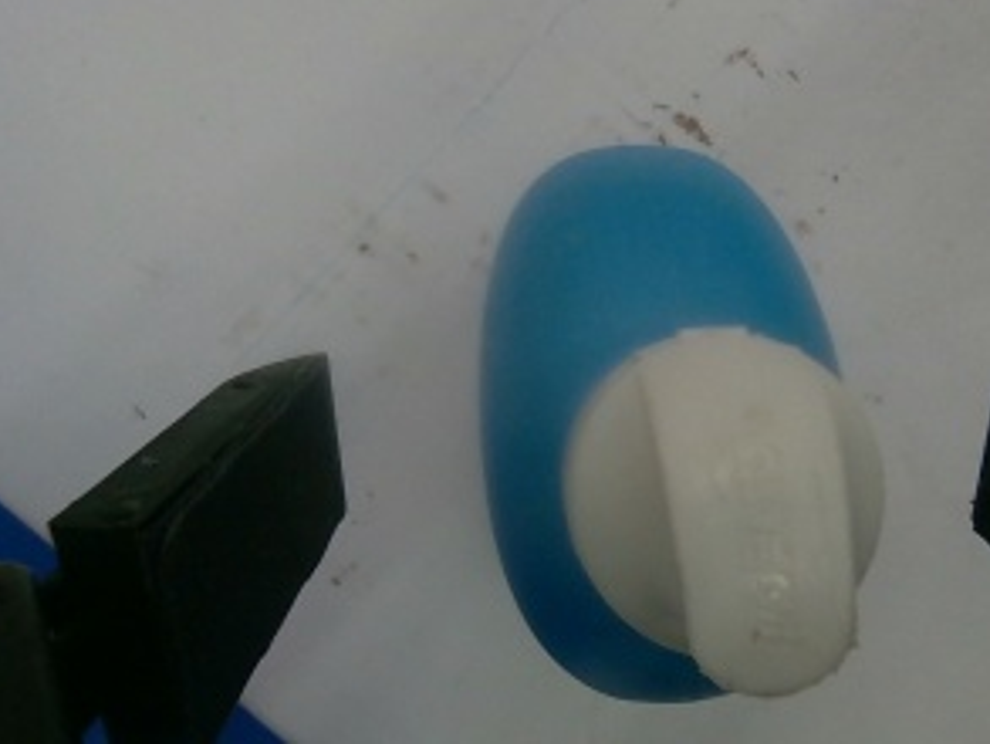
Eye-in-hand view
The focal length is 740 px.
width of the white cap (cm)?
3.0 cm.
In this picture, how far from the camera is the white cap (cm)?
6.6 cm.
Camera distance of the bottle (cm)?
6.5 cm.
